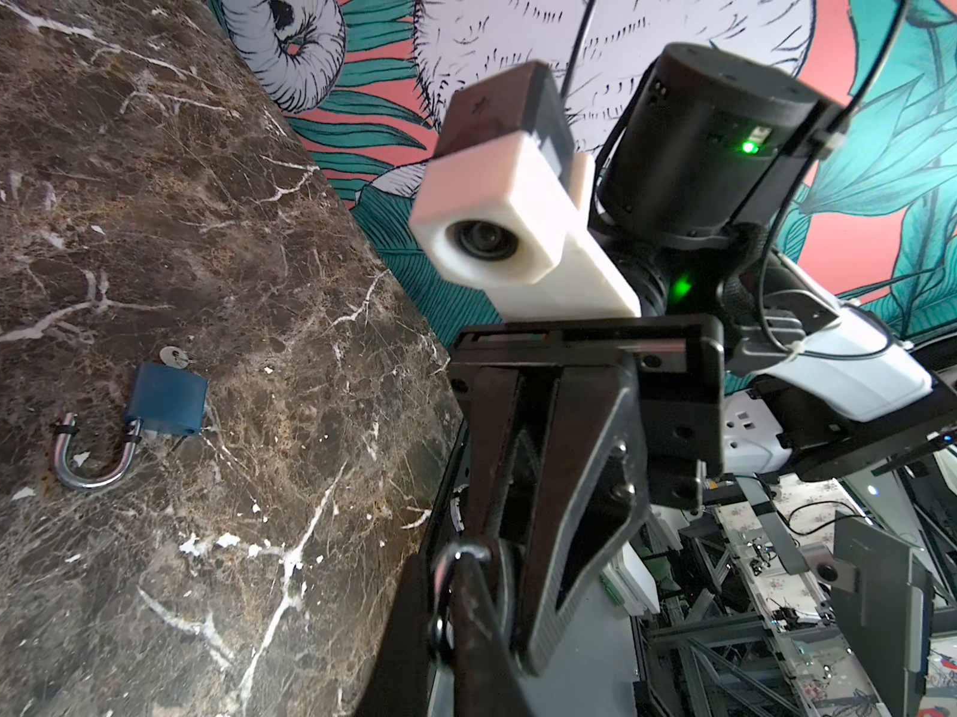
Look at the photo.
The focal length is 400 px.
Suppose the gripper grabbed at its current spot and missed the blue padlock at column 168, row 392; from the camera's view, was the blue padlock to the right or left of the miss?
left

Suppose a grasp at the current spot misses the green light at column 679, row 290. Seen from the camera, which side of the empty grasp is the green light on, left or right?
right

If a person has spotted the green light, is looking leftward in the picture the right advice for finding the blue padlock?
yes

